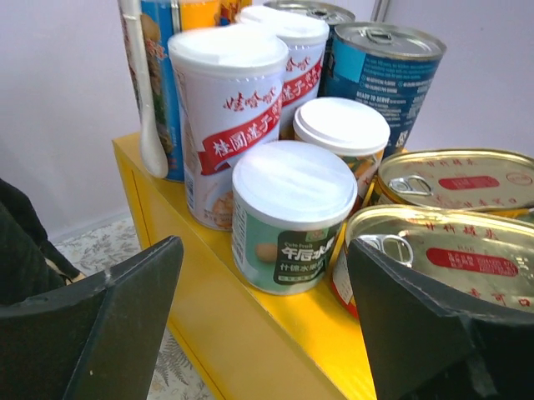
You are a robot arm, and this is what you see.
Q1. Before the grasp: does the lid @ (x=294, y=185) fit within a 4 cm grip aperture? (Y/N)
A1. N

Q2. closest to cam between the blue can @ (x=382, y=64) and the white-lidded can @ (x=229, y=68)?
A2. white-lidded can

